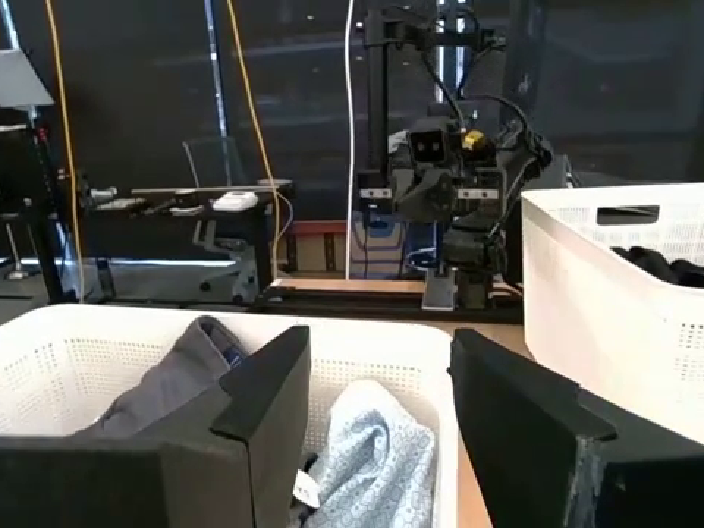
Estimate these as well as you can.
The spot at [619, 310] has a depth from the camera of 0.385 m.
The camera is separated from the spot at [68, 201] by 2.262 m.
From where the picture was taken, the spot at [569, 458] is about 0.060 m away.
